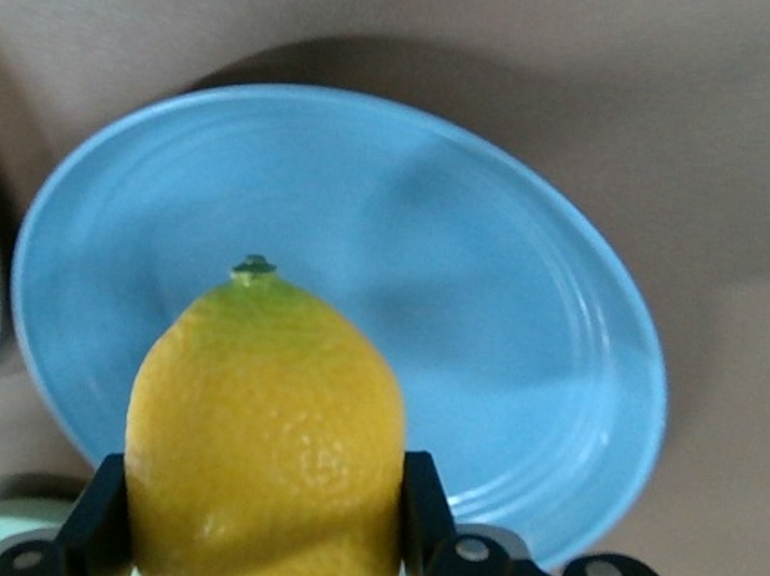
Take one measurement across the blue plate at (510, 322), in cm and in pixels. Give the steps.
Real size ≈ 19.8 cm
Edges: (22, 230), (663, 379)
Apparent size = sqrt((663 - 22)^2 + (379 - 230)^2) = 658 px
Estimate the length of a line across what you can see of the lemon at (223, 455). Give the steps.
Real size ≈ 5.7 cm
Edges: (125, 455), (402, 455)
Apparent size = 402 - 125 = 277 px
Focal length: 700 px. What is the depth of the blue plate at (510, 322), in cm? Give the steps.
Depth = focal length * real size / apparent size = 700 * 19.8 / 658 = 21.1 cm
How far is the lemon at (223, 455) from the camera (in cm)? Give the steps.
Depth = focal length * real size / apparent size = 700 * 5.7 / 277 = 14.4 cm
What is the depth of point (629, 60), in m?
0.17
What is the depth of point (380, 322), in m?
0.23
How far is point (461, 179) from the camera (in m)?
0.19
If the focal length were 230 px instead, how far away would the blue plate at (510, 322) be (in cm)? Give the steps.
Depth = focal length * real size / apparent size = 230 * 19.8 / 658 = 6.9 cm
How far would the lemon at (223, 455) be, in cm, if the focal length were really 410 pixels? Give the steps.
Depth = focal length * real size / apparent size = 410 * 5.7 / 277 = 8.4 cm
